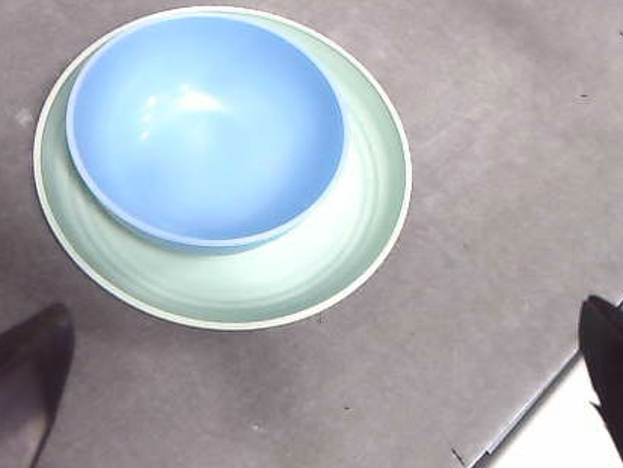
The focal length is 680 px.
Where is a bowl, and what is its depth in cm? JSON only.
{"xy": [205, 129], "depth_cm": 40.0}
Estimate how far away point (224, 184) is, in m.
0.380
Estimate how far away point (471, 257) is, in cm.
39.9
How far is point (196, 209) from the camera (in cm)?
36.9
